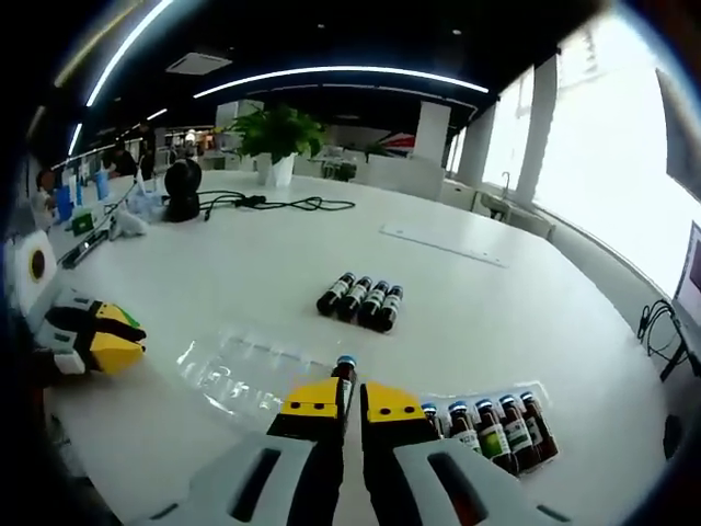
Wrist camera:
I'd like the distance from the camera to the white worktop @ (460,296). Round it. Say it as you would aloud.
Thirty centimetres
The surface at (441,212) nearer to the lens than the surface at (261,254)?
No
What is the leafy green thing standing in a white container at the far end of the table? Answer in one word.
Plant
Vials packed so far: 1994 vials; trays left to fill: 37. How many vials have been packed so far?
1994 vials
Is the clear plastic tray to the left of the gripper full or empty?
It looks empty.
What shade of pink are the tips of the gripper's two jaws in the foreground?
They're yellow and black, not pink.
distance camera the spot @ (274,137)
Round it. Say it as you would aloud.
Sixty-five centimetres
Compute the depth of the box @ (495,425) in camera coordinates. Round it. Say it as you would aloud.
Twelve centimetres
